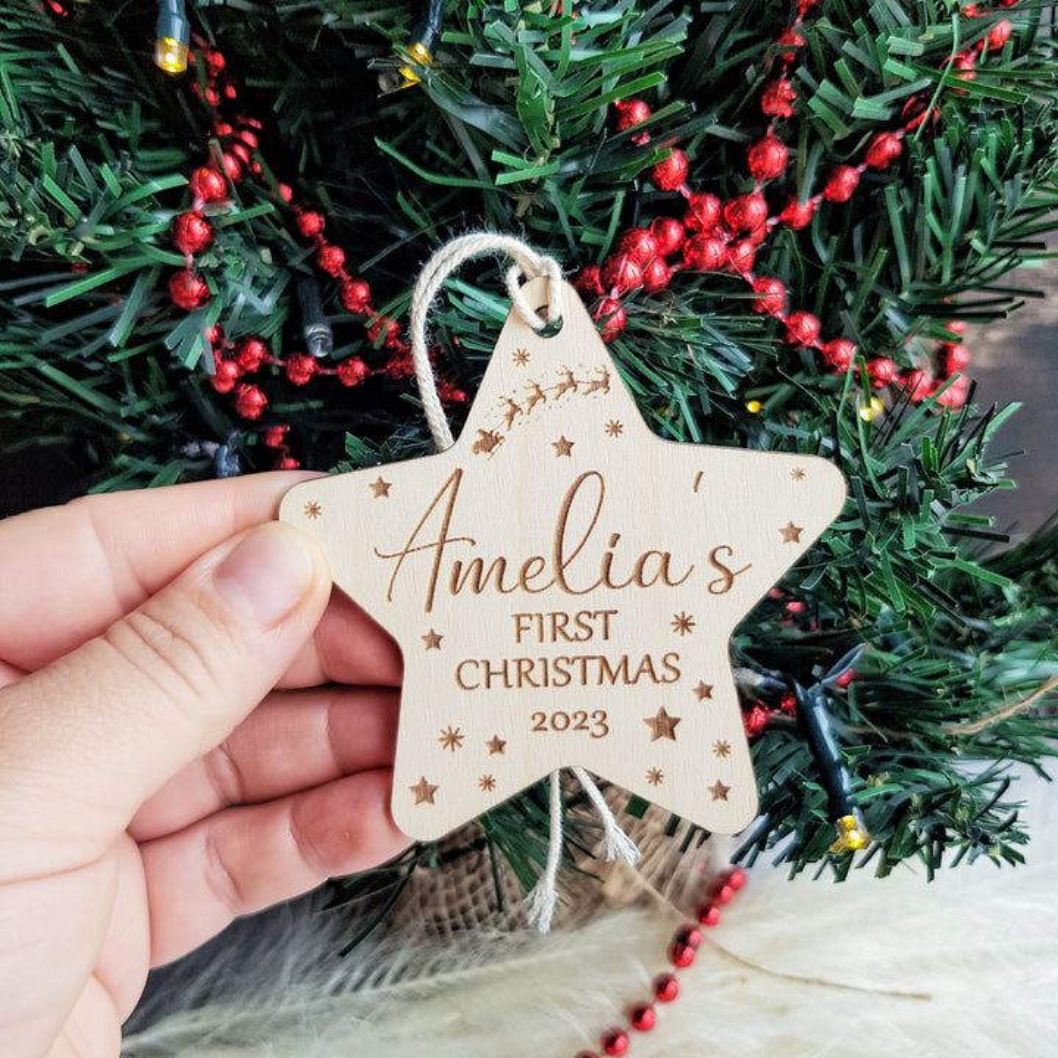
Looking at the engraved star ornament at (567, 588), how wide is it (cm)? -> I'd put it at 8.0 cm.
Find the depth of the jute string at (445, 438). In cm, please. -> The camera is 22.0 cm from the jute string at (445, 438).
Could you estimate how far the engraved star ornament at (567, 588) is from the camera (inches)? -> Around 8.6 in.
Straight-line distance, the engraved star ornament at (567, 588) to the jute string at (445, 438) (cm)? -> That's roughly 3.2 cm.
